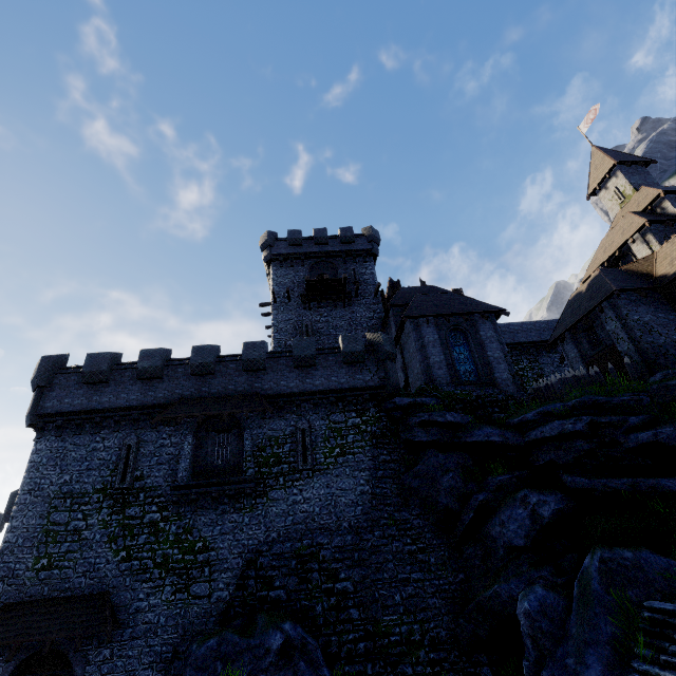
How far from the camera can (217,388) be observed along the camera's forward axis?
19625mm

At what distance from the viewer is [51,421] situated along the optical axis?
1855 centimetres

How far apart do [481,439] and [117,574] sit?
18.3 metres

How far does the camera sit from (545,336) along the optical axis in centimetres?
3659

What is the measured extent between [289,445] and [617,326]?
2068 centimetres

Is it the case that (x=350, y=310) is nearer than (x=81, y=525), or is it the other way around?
(x=81, y=525)

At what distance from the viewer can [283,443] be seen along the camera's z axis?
1864 cm

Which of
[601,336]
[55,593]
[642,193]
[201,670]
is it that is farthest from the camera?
[642,193]

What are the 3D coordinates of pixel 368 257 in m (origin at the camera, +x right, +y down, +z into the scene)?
(2.93, -7.86, 32.88)

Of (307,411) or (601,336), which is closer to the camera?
(307,411)

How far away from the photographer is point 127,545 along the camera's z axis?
16.1 metres

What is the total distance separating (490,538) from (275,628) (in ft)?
31.4

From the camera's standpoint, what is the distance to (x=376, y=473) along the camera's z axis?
58.9ft

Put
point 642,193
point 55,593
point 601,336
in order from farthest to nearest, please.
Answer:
point 642,193 > point 601,336 > point 55,593

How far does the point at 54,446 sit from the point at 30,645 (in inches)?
333

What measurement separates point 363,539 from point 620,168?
40369 millimetres

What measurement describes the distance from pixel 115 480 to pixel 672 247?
34.9m

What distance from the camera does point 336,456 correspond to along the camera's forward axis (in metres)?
18.4

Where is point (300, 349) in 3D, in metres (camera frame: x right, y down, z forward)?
(-2.27, 0.67, 20.47)

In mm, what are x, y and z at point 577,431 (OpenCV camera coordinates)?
(10097, 3945, 14266)

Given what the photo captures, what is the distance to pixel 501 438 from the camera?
16.5 m

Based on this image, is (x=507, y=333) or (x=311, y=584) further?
(x=507, y=333)

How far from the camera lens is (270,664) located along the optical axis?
12.2 meters
